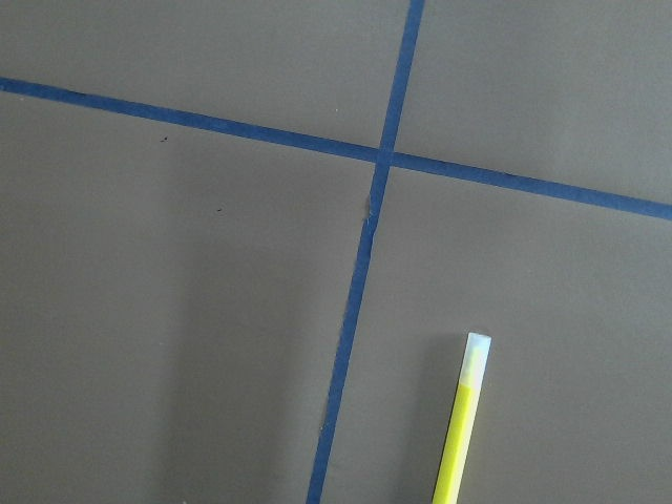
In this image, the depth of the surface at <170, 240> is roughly 35.7 cm.
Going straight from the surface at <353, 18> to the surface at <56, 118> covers 23.0 cm.
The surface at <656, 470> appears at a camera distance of 34.2 cm.
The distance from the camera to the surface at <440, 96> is 34.2 cm.
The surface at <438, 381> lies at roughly 34.8 cm from the camera.
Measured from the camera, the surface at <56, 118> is 36.0 cm away.
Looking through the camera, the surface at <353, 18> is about 34.4 cm away.
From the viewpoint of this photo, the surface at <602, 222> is 33.9 cm away.
